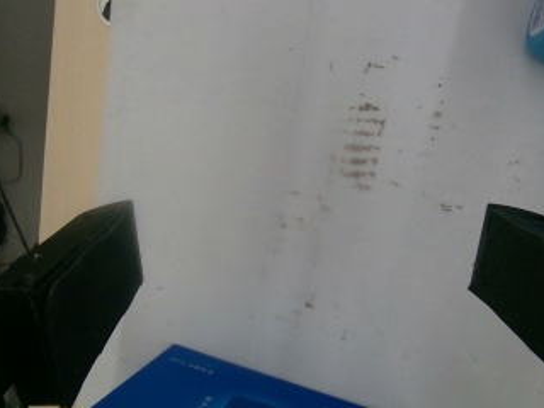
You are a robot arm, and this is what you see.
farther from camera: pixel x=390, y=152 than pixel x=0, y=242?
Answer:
No.
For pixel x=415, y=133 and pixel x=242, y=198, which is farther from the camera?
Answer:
Probably pixel x=242, y=198.
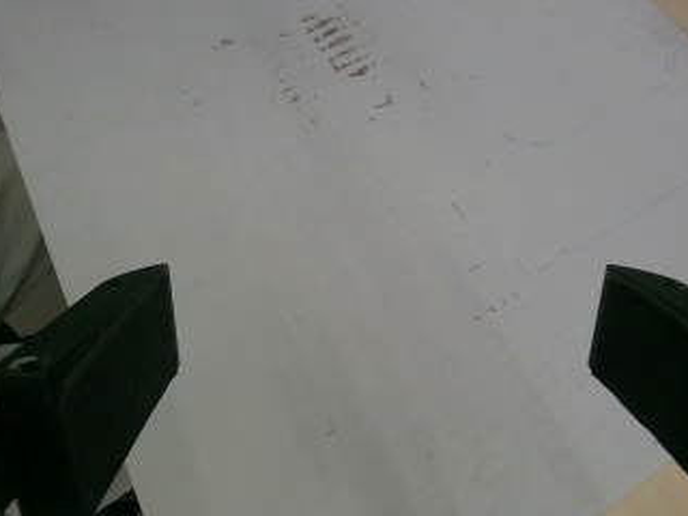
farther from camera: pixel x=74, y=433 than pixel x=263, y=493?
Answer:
No.
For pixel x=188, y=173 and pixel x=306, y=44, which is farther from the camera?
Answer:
Probably pixel x=306, y=44.
